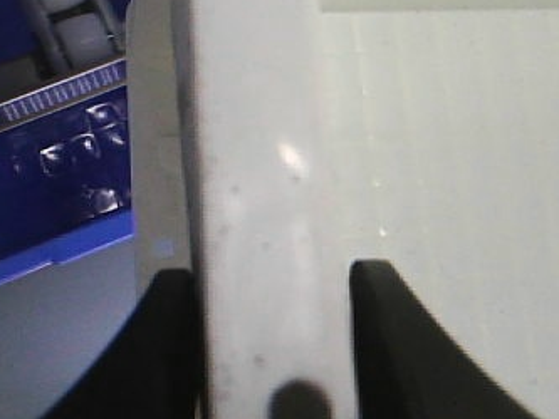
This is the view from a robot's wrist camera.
Operator: what depth is the point at (516, 354) at
Roughly is fine.
Robot: 13 in
Operator: Order the point at (229, 160) and the point at (430, 213) by distance to the camera: which is closest?
Robot: The point at (229, 160)
Operator: What's the depth to the point at (485, 247)? Roughly is fine.
Robot: 12 in
Operator: depth check: the point at (286, 191) vs the point at (437, 294), which is farther
Robot: The point at (437, 294)
